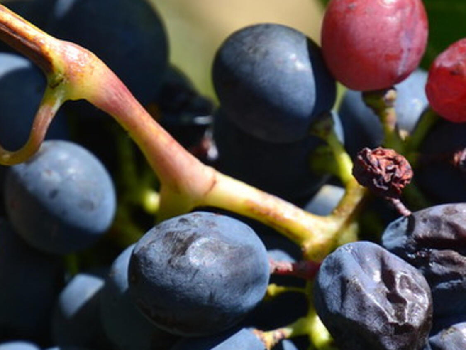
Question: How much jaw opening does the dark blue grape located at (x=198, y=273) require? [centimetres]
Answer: I'd say 1.5 cm.

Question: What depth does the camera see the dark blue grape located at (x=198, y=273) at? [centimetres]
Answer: Around 16.8 cm.

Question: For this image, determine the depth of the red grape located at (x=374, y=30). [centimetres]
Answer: That's 18.3 cm.

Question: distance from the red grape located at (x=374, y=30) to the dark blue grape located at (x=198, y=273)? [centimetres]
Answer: Roughly 3.6 cm.

